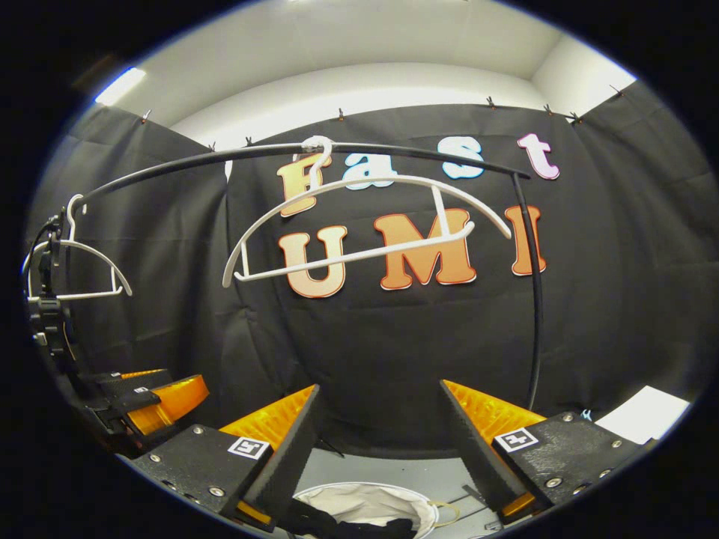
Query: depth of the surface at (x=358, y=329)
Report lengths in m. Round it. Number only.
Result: 0.88
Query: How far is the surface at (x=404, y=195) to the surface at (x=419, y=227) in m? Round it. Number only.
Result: 0.17
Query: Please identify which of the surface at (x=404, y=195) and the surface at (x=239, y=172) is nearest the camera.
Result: surface at (x=404, y=195)
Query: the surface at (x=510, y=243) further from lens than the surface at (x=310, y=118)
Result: No
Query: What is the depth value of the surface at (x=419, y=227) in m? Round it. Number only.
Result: 0.91
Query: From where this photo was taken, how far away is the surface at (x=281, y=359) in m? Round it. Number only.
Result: 0.94
